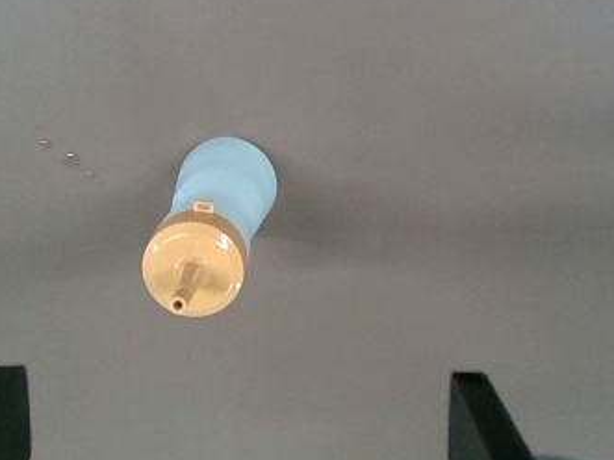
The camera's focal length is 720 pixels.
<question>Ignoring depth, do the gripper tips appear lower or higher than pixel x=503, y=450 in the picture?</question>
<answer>The gripper tips are higher in the picture.</answer>
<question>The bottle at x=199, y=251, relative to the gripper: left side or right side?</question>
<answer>For the bottle at x=199, y=251, it's left.</answer>
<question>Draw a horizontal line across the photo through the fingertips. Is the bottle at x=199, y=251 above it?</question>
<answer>Yes.</answer>
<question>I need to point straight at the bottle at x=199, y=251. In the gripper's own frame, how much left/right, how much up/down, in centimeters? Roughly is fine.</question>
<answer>You'd move 3 cm left and 3 cm down.</answer>
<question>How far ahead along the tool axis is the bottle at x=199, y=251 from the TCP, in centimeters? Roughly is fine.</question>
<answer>20 cm from the fingertips.</answer>
